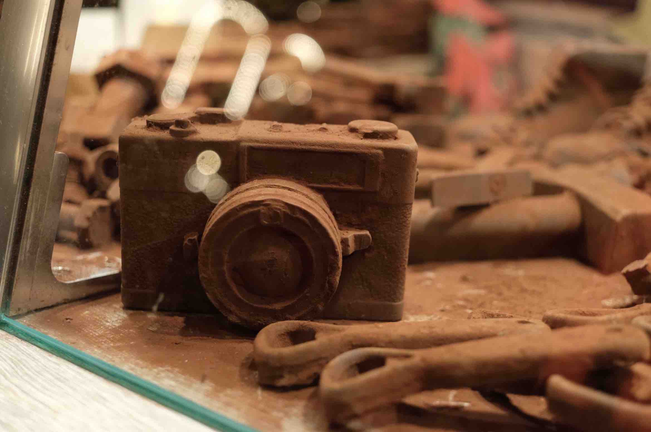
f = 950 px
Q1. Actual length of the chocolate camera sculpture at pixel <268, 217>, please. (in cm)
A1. 11.2

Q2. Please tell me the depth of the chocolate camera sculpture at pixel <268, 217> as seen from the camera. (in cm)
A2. 34.9

